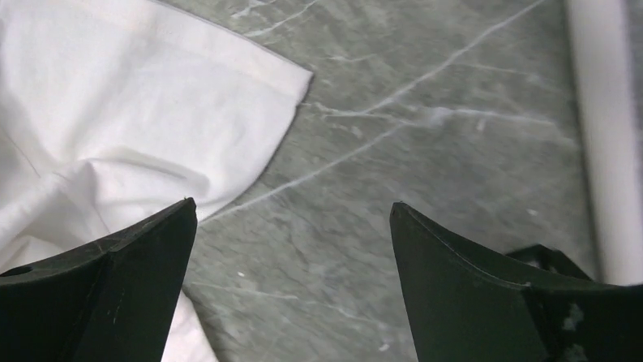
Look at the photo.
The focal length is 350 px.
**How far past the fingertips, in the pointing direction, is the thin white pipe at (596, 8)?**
0.118m along the approach axis.

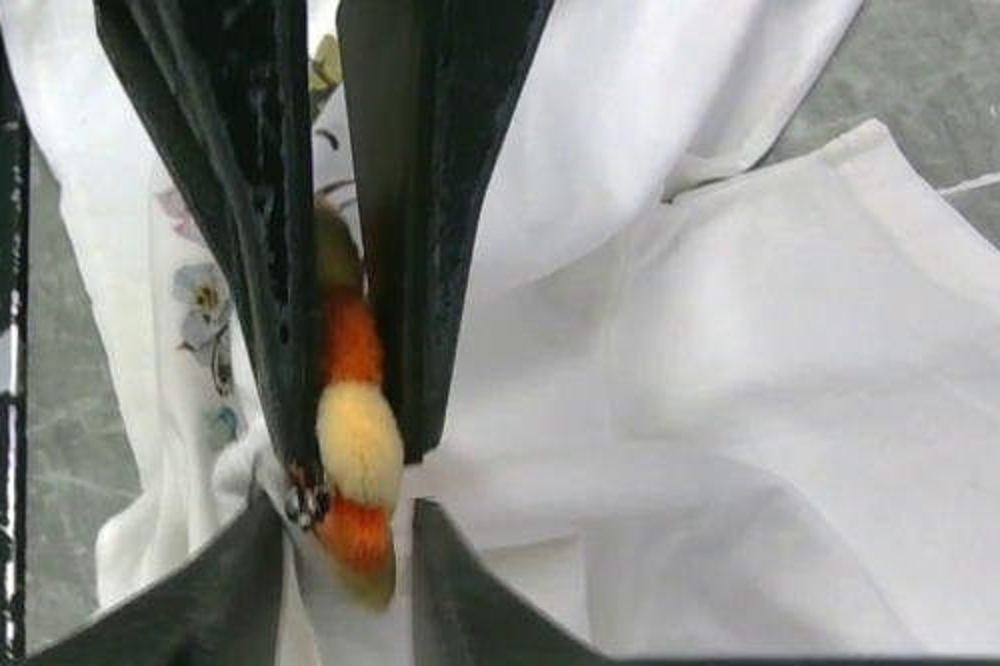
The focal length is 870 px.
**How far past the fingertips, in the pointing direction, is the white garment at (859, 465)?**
0.076m along the approach axis.

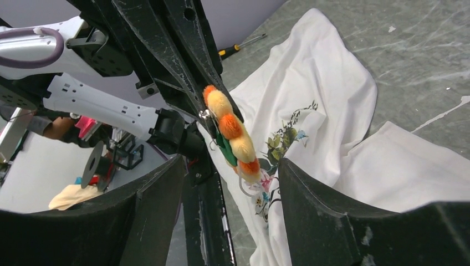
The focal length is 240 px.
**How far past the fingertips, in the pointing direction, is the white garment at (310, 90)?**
0.284m along the approach axis.

